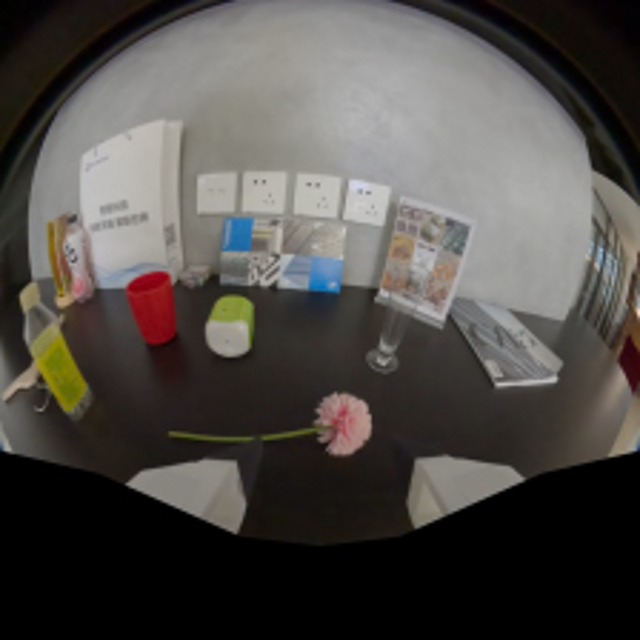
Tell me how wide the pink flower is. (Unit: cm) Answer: Approximately 5.0 centimetres.
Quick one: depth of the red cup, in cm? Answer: Approximately 27.0 centimetres.
